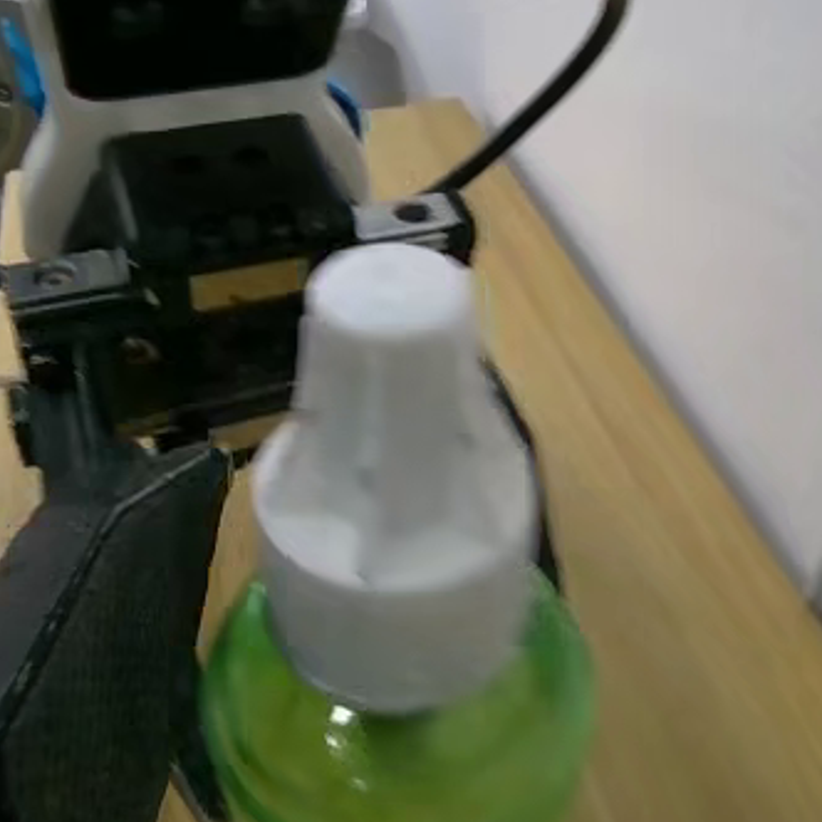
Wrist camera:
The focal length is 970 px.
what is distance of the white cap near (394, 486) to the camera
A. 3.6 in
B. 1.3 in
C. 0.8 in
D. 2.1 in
A
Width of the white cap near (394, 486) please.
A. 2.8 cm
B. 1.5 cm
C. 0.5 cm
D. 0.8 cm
A
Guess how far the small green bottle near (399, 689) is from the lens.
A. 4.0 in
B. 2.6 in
A
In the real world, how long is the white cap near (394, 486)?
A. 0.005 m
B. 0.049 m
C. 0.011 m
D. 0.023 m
B
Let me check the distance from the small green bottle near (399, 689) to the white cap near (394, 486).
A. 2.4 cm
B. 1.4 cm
A
